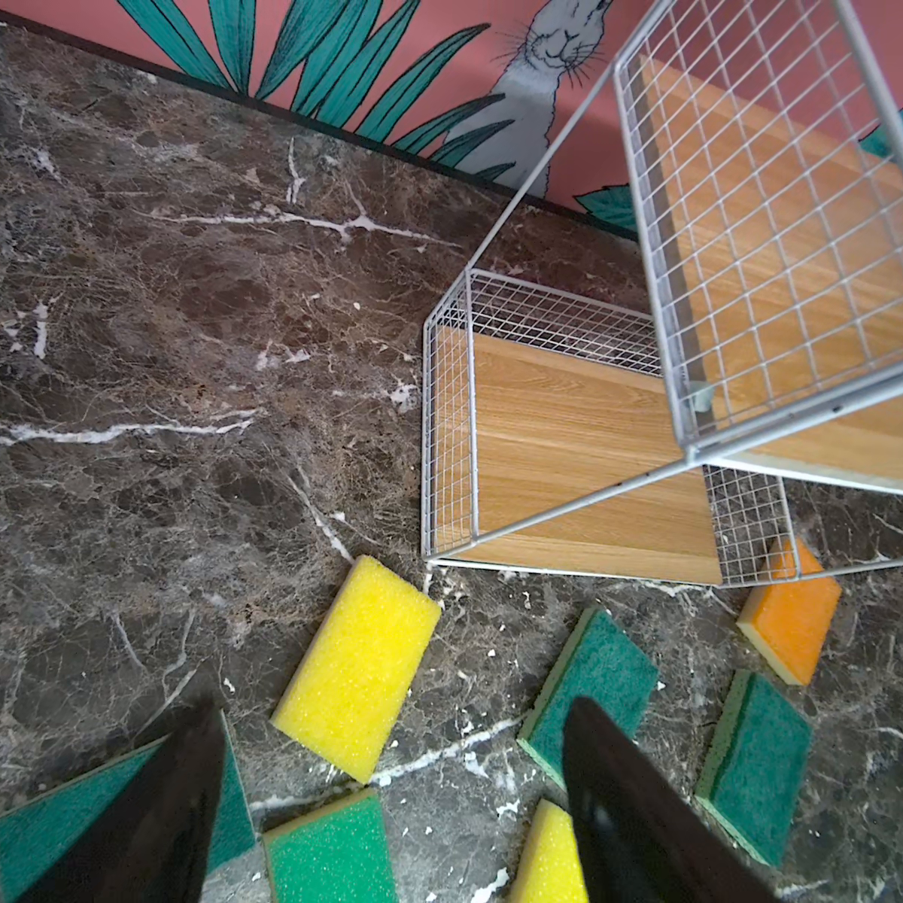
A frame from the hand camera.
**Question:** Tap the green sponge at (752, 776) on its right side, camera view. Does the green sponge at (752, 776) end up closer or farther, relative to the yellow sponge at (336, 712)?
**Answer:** closer

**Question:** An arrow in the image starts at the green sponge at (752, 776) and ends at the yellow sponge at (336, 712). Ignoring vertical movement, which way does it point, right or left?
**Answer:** left

